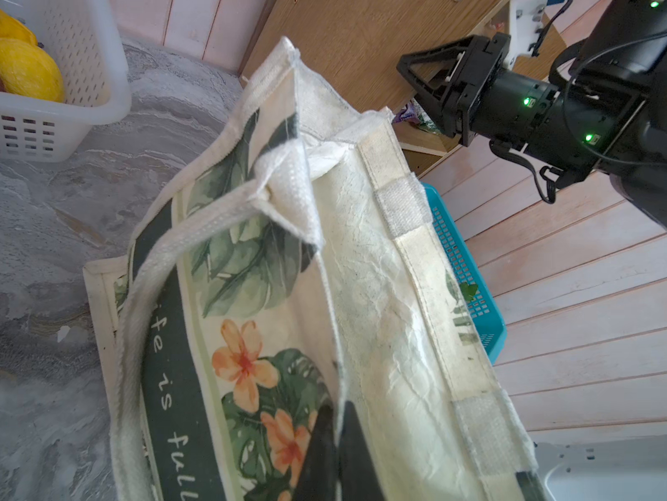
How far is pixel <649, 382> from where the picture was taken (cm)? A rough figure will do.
50 cm
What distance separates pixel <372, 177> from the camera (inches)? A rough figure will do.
8 in
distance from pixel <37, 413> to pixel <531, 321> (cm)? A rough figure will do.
77 cm
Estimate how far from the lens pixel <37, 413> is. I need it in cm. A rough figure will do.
21 cm
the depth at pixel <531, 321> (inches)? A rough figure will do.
24 in
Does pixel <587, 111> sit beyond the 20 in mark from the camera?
no
